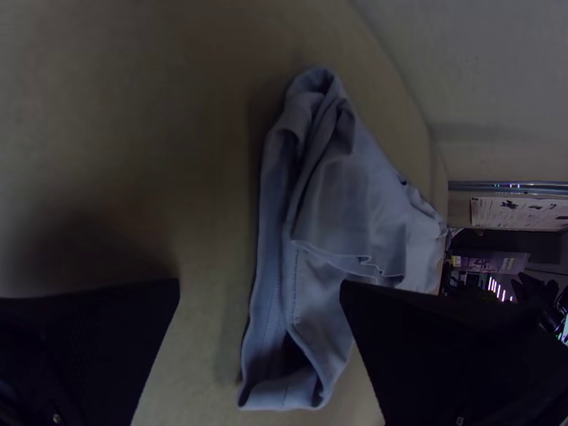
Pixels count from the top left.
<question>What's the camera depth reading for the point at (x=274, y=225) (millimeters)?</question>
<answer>About 152 mm</answer>
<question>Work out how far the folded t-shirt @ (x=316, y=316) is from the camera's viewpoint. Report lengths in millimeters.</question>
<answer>About 157 mm</answer>
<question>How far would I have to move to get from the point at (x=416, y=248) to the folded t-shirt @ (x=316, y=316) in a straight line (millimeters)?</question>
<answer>About 303 mm</answer>
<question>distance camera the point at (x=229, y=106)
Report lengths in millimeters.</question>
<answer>About 135 mm</answer>
